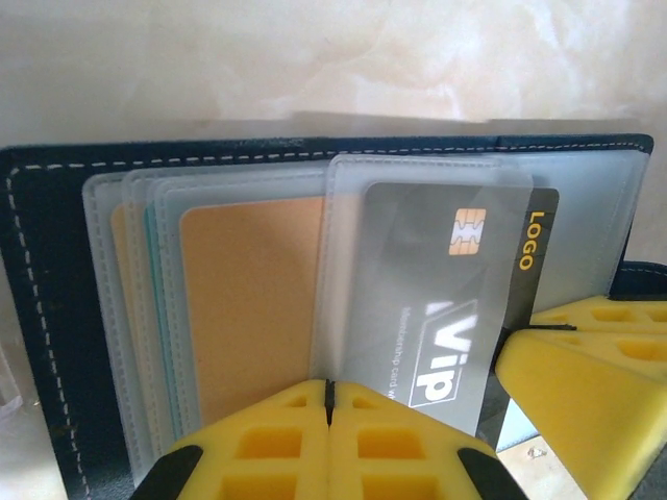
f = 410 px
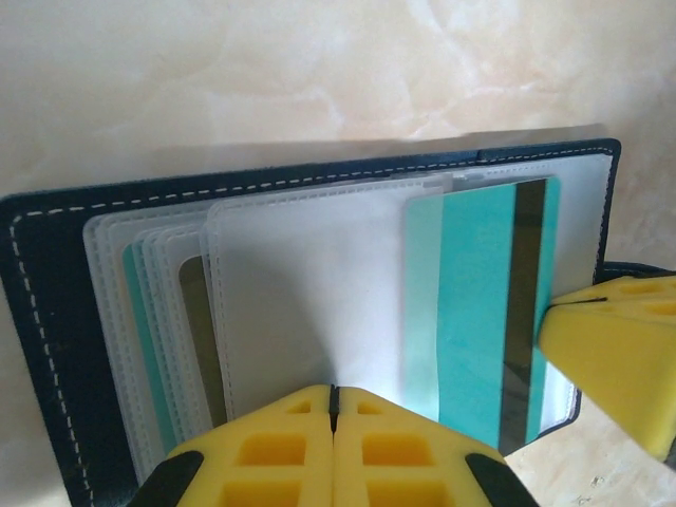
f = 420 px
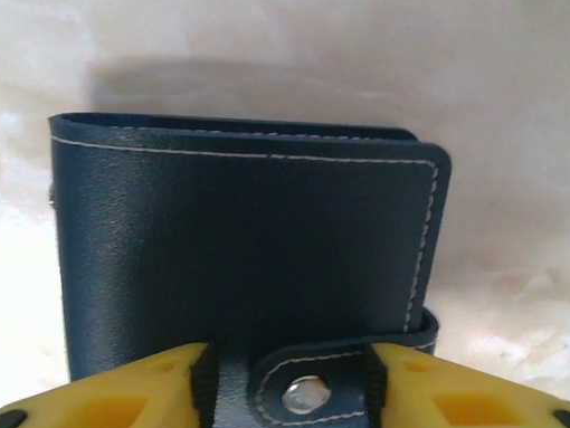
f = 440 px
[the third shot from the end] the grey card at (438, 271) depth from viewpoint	9 centimeters
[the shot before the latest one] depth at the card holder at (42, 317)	7 centimeters
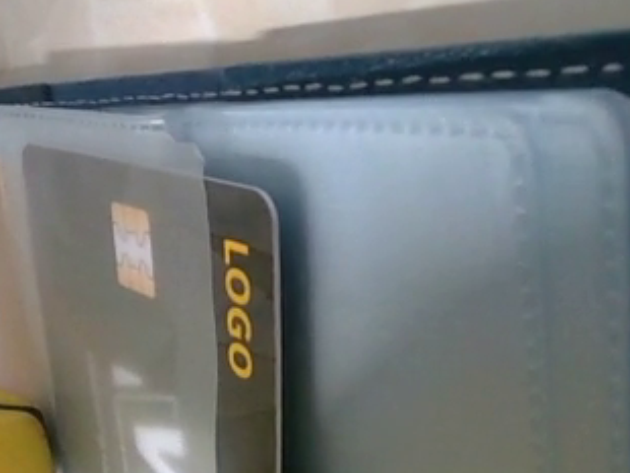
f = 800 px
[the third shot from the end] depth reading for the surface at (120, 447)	8 centimeters
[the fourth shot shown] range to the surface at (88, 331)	11 centimeters
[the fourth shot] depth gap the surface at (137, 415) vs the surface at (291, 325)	2 centimeters
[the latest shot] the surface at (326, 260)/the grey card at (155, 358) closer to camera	The surface at (326, 260)
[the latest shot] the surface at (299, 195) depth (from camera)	8 centimeters
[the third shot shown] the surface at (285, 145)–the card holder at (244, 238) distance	2 centimeters
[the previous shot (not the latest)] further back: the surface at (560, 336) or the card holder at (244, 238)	The surface at (560, 336)
